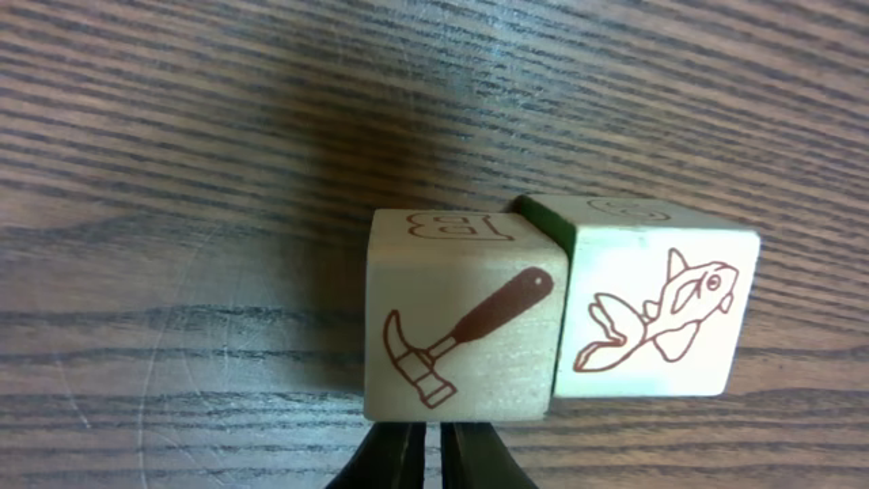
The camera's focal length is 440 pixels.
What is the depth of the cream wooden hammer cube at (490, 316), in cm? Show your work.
Physical size ≈ 2.8 cm
Edge pixels: (367, 314), (560, 318)
Size in the image = √((560 − 367)² + (318 − 314)²) = 193 px
Depth = focal length × physical size / size in the image = 440 × 2.8 / 193 = 6.4 cm
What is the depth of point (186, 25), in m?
0.08
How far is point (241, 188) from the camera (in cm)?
8.8
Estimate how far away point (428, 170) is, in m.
0.09
